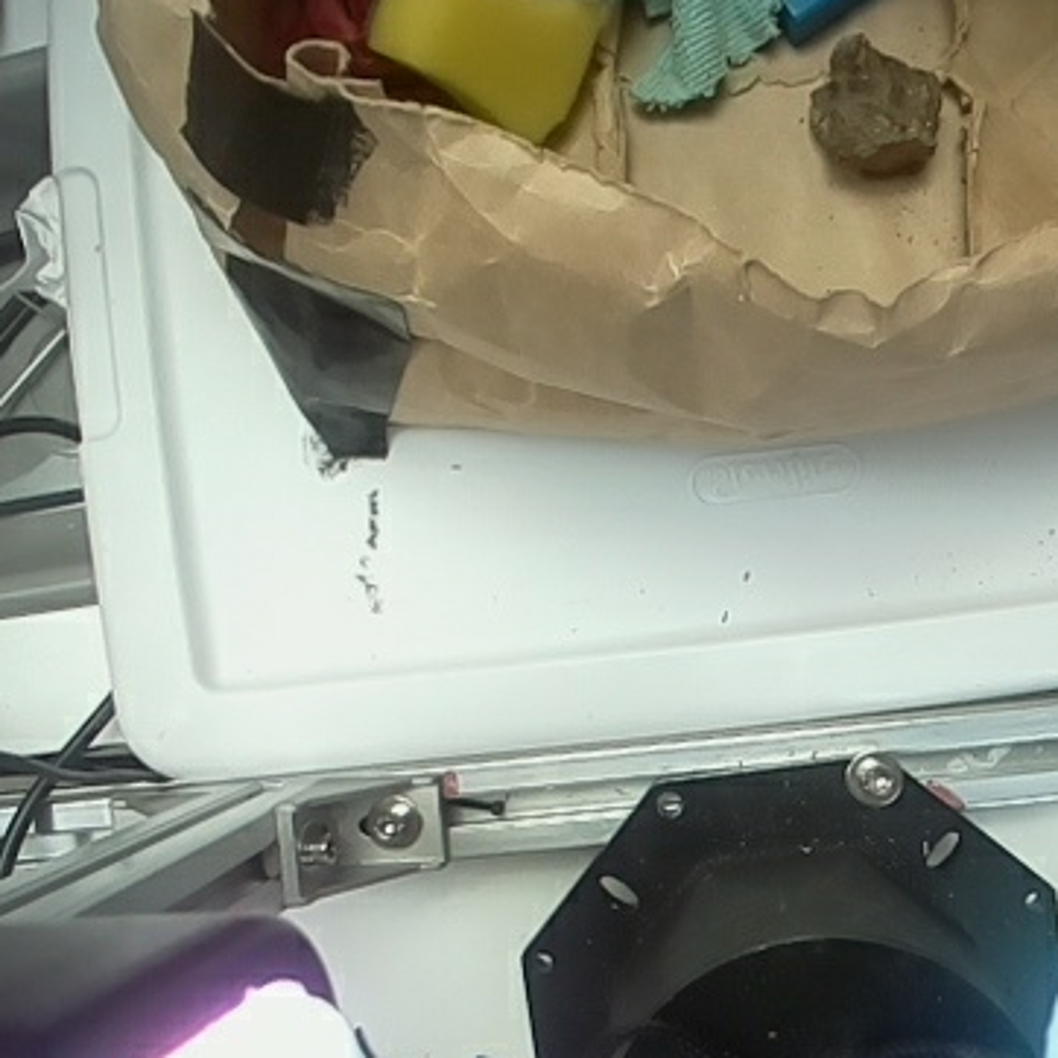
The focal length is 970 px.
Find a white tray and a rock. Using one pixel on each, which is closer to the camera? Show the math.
White tray: at (749, 580), depth ≈ 28.9 cm
Rock: at (881, 103), depth ≈ 26.1 cm
Compare the depths: 26.1 < 28.9
Closer: rock
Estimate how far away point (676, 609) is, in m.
0.290
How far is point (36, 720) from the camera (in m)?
0.318
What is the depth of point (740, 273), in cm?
15.0
